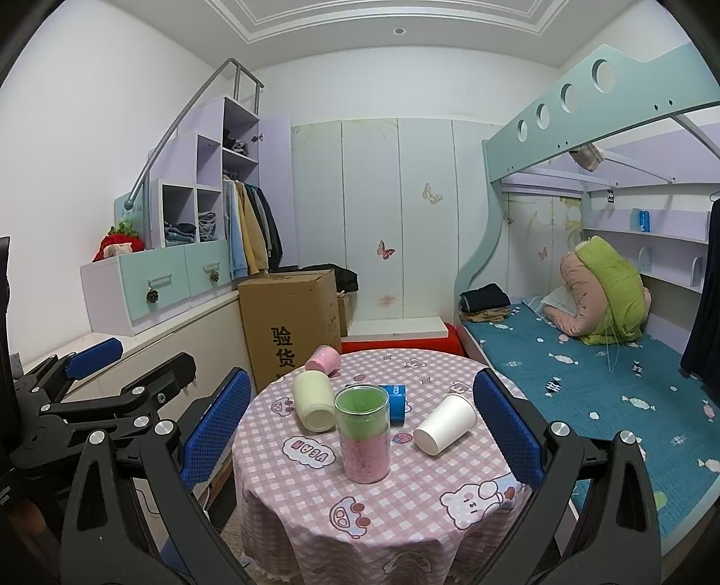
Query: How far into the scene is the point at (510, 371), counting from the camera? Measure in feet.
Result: 3.5 feet
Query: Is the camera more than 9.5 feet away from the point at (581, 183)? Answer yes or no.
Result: no
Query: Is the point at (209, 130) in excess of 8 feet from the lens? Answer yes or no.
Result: no
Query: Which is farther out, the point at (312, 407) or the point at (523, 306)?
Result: the point at (523, 306)
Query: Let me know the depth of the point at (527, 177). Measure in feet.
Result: 5.4 feet
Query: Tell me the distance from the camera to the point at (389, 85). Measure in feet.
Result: 5.4 feet
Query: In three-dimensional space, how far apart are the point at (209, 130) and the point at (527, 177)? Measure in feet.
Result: 7.1 feet
